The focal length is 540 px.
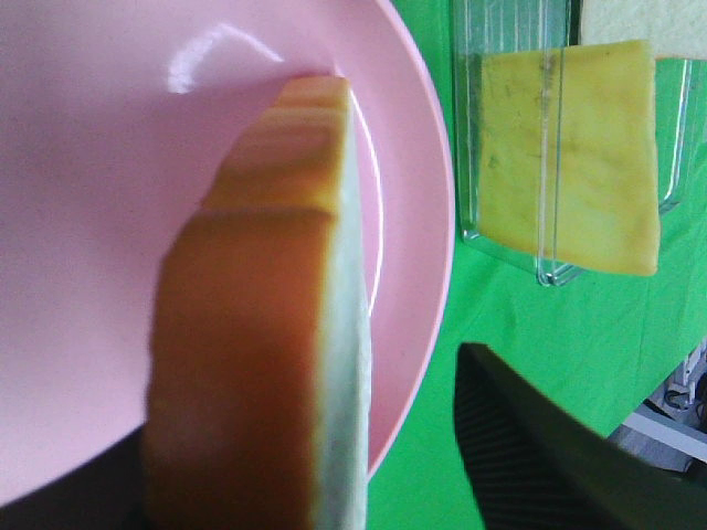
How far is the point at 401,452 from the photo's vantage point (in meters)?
0.261

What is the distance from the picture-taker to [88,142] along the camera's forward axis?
13.7cm

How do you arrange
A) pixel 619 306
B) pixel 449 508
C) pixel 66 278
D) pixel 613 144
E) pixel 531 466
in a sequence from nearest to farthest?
pixel 531 466
pixel 66 278
pixel 613 144
pixel 449 508
pixel 619 306

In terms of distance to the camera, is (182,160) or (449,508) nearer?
(182,160)

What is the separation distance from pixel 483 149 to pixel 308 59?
3.89 inches

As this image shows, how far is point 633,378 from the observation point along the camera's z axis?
45.2 cm

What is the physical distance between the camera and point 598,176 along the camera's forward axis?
0.628 feet

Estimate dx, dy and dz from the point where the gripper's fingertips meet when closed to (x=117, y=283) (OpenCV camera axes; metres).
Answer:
(-0.064, -0.020, 0.030)

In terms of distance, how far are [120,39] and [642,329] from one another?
43.6 centimetres

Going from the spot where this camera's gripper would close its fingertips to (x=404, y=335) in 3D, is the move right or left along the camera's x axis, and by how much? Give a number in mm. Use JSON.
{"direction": "right", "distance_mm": 20}

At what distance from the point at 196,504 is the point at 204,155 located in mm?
114

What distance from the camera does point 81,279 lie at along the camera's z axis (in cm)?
14.4

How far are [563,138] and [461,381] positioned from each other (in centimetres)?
11.8

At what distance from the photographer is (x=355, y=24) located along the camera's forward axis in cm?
16.1

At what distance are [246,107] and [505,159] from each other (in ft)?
0.365

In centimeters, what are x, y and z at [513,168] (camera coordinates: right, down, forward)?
(6.5, -2.9, 21.9)

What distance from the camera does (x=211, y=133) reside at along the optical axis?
158 mm

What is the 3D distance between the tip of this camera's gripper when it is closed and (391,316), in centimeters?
8.8

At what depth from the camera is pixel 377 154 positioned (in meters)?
0.191

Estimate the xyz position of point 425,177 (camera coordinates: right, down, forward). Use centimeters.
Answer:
(2.6, -2.2, 19.2)

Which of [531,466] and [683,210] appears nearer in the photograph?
[531,466]

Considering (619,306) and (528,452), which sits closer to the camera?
(528,452)

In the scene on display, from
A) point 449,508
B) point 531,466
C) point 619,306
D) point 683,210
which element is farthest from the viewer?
point 683,210

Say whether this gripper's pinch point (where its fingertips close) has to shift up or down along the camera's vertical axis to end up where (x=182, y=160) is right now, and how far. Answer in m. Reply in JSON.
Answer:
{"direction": "up", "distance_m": 0.054}

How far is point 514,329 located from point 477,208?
9.3cm

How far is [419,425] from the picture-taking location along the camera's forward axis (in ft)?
0.870

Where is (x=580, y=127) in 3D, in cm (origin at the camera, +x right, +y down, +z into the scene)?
(7.9, -3.9, 19.0)
